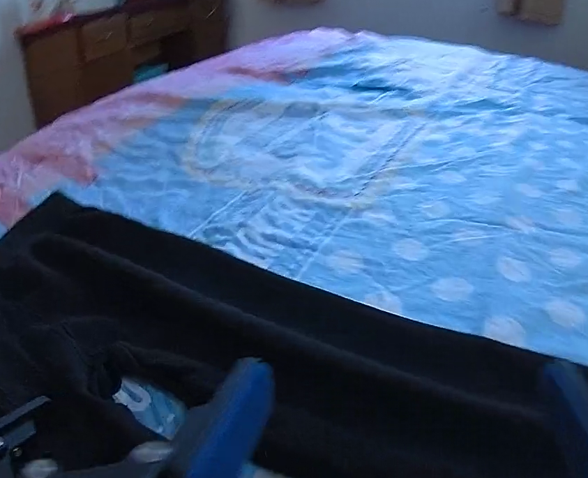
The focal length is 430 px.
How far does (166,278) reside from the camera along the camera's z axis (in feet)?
1.07

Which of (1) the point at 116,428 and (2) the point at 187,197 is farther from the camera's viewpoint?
(2) the point at 187,197

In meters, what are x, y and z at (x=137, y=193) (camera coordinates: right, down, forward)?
(-0.185, -0.052, 0.474)

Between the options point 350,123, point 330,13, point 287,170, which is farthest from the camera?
point 330,13

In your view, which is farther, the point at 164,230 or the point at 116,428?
the point at 164,230

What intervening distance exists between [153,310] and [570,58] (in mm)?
2202

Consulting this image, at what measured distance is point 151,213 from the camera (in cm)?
43.3

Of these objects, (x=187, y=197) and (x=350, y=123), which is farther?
(x=350, y=123)

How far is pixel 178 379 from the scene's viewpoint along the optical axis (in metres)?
0.24

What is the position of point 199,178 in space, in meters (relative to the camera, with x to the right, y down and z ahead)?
(-0.112, -0.070, 0.492)

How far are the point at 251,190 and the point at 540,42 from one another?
1.98 metres

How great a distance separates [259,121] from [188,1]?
76.27 inches

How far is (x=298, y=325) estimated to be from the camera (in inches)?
10.97

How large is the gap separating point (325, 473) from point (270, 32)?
256.2 cm

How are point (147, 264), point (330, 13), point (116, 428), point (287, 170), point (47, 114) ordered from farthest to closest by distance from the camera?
point (330, 13) > point (47, 114) > point (287, 170) > point (147, 264) > point (116, 428)

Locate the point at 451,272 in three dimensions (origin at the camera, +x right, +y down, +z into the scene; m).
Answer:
(0.122, 0.026, 0.317)

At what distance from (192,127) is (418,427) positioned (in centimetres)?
54.4

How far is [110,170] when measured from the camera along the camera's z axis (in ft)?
1.74

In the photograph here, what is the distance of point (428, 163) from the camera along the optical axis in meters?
0.48

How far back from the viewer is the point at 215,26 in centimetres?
232.0

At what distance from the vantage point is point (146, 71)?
83.03 inches

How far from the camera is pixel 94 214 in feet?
1.29

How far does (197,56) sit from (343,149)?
83.14 inches
